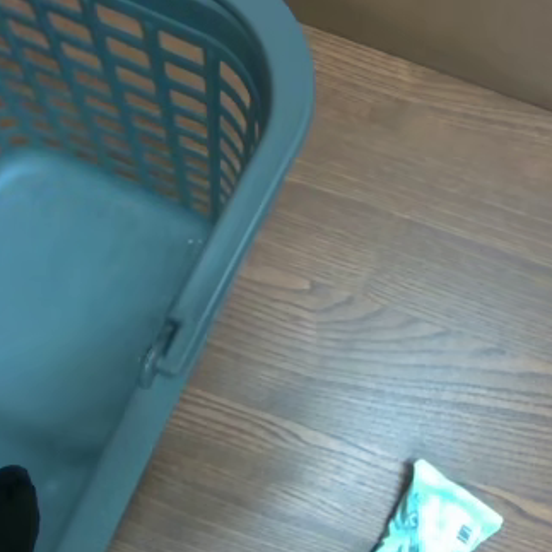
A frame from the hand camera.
Operator: Distance the end effector must still advance to come level with the wipes packet (centimeters)? Return JSON.
Robot: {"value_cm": 24.7}
Operator: Which way should you move, and how far in each direction, so you point directly at the wipes packet (centimeters)? Return JSON. Positive means right and up.
Robot: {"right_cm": 9.8, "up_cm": -27.6}
